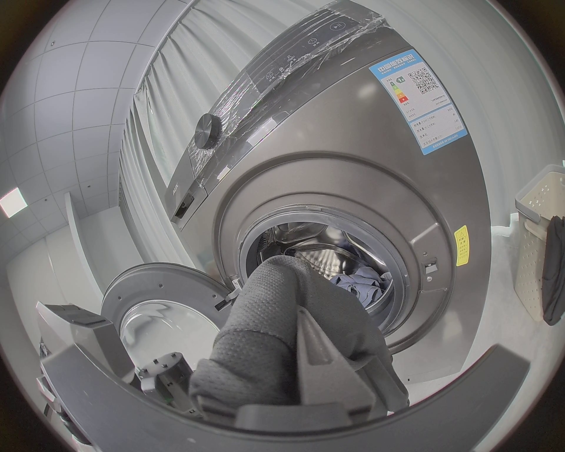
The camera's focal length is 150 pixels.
1. Estimate the camera's range to the spot at pixel (412, 194).
I'd estimate 137 millimeters.
2. The spot at pixel (320, 148) further away than the spot at pixel (290, 172)?
No
3. How far from the camera would you say the spot at pixel (331, 148) is?
Close to 154 millimeters.
4. Tell me how far into the scene the spot at pixel (400, 262) sits, measured from the camera.
I'd estimate 163 millimeters.
5. What is the depth value of the spot at pixel (172, 120)?
Estimated at 967 millimeters.
